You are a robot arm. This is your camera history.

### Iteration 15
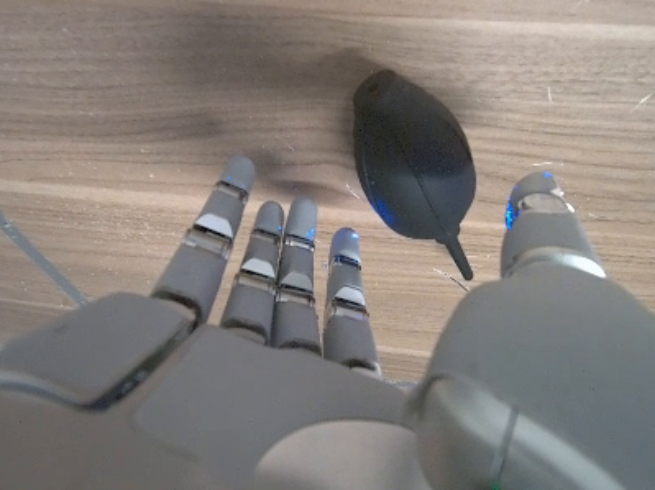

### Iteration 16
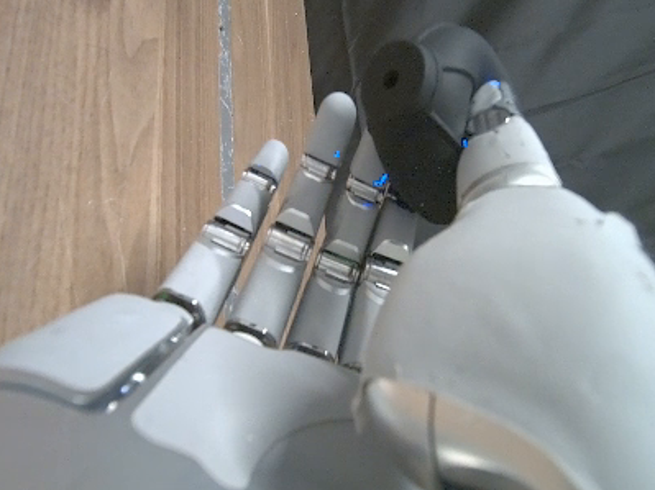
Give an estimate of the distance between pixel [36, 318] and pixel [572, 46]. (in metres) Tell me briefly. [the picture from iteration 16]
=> I'd say 0.667 meters.
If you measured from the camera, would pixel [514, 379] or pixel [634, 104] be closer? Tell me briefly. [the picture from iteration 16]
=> It looks like pixel [514, 379] is nearer.
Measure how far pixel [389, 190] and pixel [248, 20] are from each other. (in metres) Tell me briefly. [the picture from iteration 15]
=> Estimated: 0.094 meters.
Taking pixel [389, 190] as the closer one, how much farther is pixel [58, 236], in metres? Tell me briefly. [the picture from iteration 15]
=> Depth difference is 0.157 meters.
